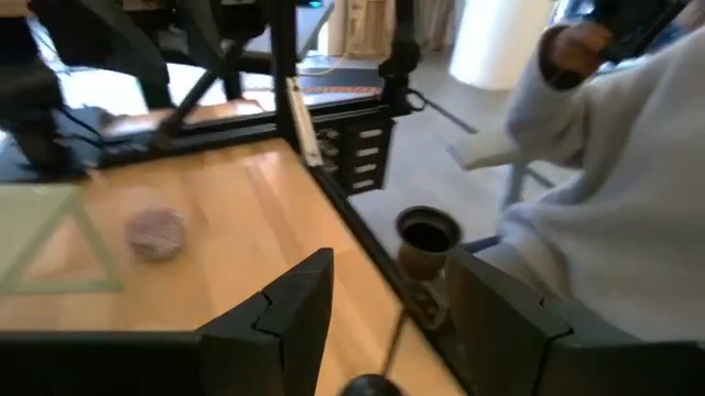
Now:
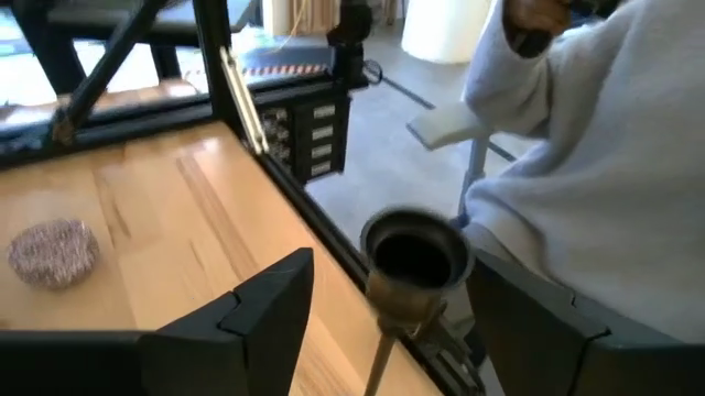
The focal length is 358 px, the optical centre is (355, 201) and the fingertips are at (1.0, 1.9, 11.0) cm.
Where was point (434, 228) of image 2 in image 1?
[439, 220]
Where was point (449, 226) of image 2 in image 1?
[450, 219]
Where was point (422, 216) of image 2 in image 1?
[434, 211]
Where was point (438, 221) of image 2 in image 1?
[445, 216]
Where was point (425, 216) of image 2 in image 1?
[436, 212]
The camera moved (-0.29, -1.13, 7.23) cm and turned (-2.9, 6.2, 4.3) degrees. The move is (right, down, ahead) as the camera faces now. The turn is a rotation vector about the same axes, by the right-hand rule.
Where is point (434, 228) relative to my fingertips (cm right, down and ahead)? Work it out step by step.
In image 1: (439, 220)
Lens distortion: small
Corrected for the turn = (439, 220) rotated by (2.9, -6.2, -4.3) degrees = (399, 197)
Disparity in x = 399 - 434 = -35 px
Pixels from centre = 399 - 355 = 44 px
Depth = (focal length · move right - pixels from centre · move ahead) / disparity = (358 · (-0.29) - 44 · 7.23) / (-35) = (-103.82 - 318.12) / (-35) = -421.94 / (-35) = 12.1 cm
Right of the camera = (x - centre x) · depth / focal length = (434 - 355) · 12.1 / 358 = 2.7 cm
Down from the camera = (y - centre y) · depth / focal length = (228 - 201) · 12.1 / 358 = 0.9 cm
From the fingertips = (right, down, depth) - fingertips = (2.7, 0.9, 12.1) - (1.0, 1.9, 11.0) = (1.7, -1.0, 1.1) cm
Between the fingers? maybe
